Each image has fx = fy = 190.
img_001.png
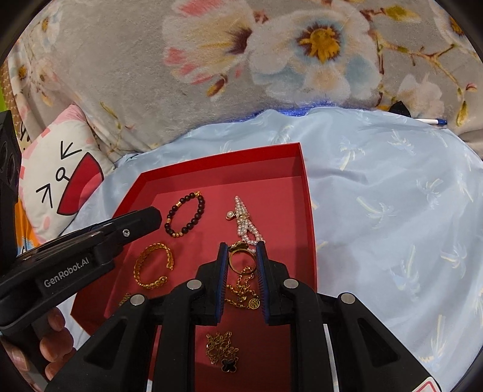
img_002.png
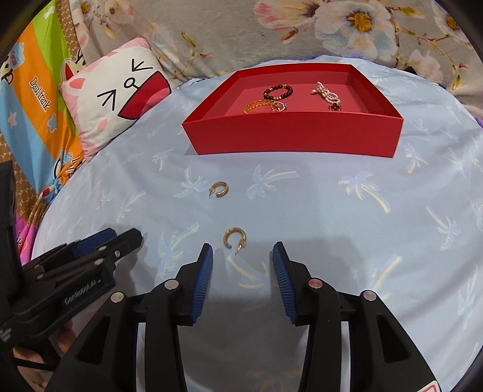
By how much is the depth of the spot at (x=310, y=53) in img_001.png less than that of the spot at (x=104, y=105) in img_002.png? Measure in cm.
16.4

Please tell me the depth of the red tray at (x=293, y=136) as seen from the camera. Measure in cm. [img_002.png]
17.5

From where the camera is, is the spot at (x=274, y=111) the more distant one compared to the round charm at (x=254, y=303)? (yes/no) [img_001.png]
Yes

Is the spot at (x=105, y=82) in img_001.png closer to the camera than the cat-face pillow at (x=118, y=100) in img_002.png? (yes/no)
Yes

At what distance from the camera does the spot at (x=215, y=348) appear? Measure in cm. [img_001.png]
11.9

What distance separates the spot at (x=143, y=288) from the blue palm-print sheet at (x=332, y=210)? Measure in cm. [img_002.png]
16.8

